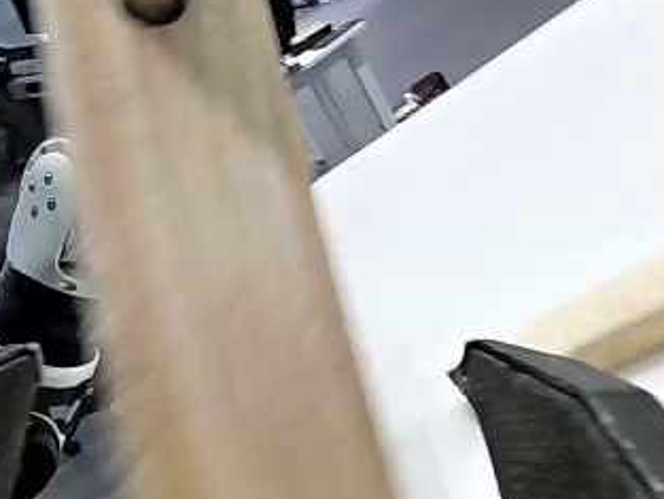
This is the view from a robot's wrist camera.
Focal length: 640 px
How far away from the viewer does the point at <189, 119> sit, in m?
That's 0.103 m.
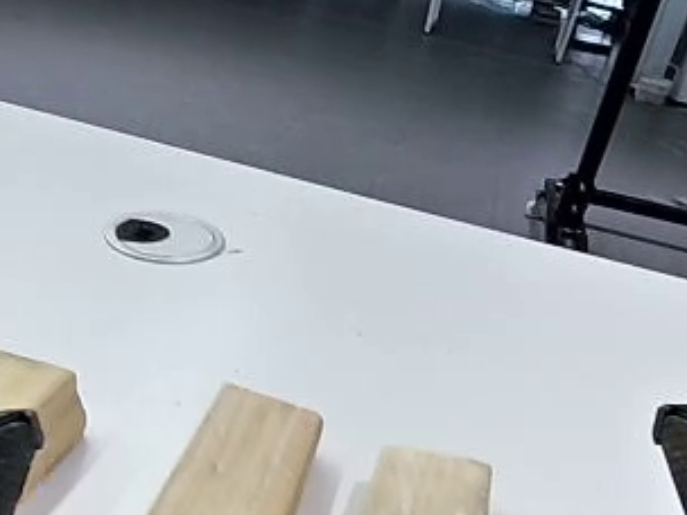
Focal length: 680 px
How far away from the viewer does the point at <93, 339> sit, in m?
That's 0.270 m.
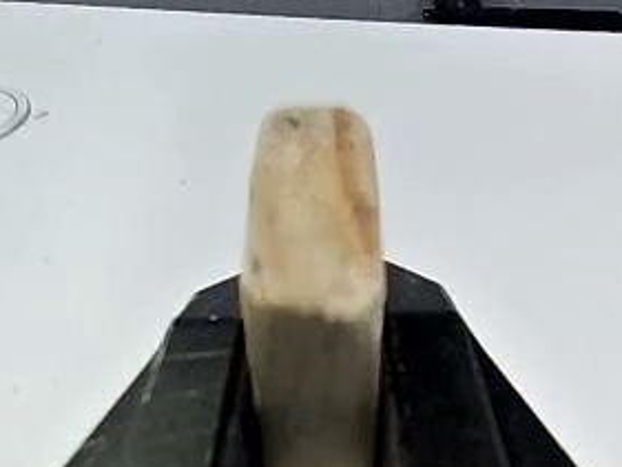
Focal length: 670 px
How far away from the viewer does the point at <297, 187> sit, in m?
That's 0.072 m.
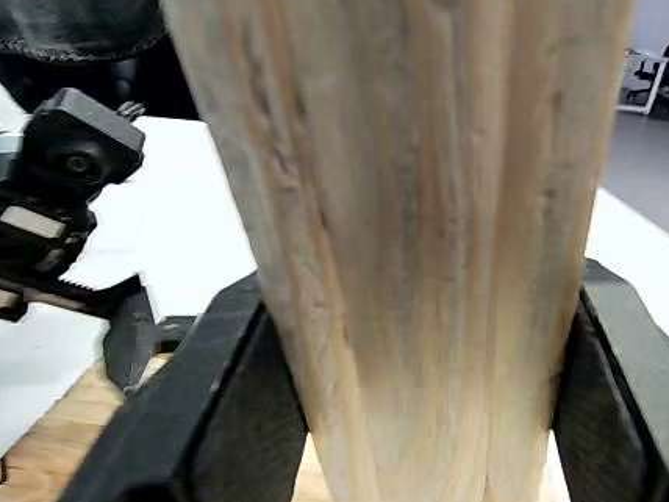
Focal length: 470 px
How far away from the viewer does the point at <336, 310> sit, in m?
That's 0.067 m.
